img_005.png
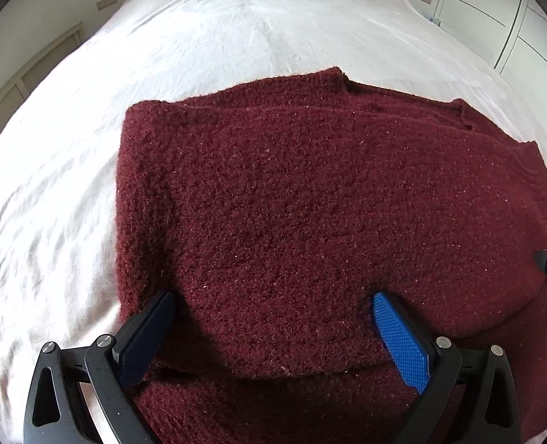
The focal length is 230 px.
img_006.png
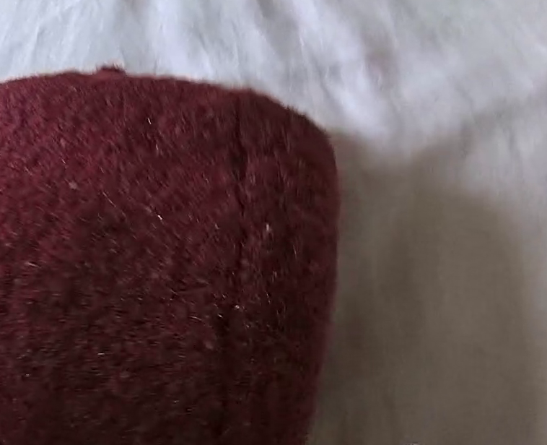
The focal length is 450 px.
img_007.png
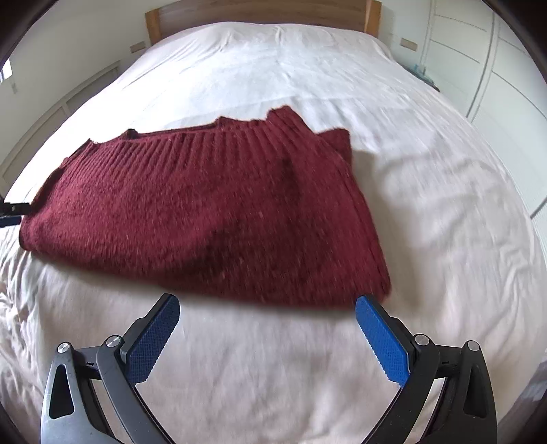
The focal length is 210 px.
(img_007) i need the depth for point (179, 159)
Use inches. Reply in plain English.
Around 8.6 inches.

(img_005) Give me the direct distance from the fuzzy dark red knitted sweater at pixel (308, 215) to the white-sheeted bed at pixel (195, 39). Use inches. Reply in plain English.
Close to 14.0 inches.

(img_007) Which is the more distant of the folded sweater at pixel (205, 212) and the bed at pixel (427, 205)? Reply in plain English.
The bed is more distant.

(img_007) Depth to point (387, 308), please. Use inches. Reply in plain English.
Somewhere near 6.3 inches.

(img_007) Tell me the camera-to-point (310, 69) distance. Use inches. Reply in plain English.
About 18.7 inches from the camera.

